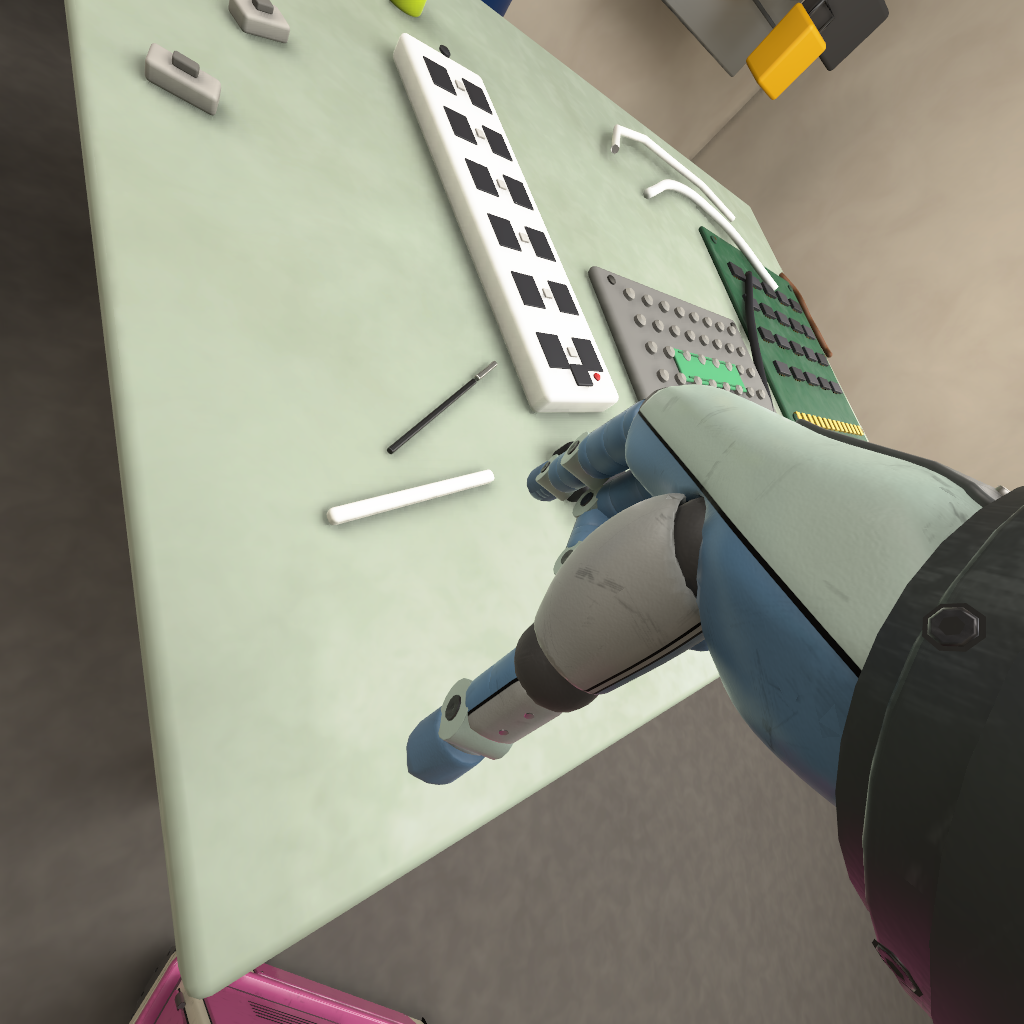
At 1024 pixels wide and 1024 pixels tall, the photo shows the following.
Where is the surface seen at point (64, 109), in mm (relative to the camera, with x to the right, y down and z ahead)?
(-1031, -927, 1118)

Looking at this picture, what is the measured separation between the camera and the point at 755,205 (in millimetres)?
3026

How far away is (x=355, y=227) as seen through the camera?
475mm

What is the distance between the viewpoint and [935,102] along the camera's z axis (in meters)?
2.374

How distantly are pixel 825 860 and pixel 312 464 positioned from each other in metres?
2.365

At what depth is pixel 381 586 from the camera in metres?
0.357

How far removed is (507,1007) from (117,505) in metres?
1.258

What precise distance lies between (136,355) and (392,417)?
0.577 ft

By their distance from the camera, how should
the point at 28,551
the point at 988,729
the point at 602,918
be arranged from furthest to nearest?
the point at 602,918 > the point at 28,551 > the point at 988,729

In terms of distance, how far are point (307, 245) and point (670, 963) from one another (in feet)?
5.680

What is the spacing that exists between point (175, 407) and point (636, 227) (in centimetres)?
89.3

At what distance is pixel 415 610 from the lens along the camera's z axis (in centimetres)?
36.6

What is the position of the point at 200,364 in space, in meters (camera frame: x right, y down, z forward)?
(-0.216, -0.102, 0.337)

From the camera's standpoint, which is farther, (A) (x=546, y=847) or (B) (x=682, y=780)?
(B) (x=682, y=780)

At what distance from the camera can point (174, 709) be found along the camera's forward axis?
0.262 meters

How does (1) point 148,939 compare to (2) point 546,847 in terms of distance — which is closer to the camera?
(1) point 148,939

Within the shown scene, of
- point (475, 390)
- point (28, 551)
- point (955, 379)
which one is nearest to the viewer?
point (475, 390)

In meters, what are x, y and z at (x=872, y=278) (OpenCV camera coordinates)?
(1.942, -1.258, 2.614)

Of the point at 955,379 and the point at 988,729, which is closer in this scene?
the point at 988,729

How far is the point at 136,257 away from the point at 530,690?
41.7 cm

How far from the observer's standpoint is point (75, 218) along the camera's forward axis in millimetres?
1045

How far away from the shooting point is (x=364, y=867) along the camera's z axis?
0.942ft

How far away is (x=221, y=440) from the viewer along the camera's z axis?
12.87 inches
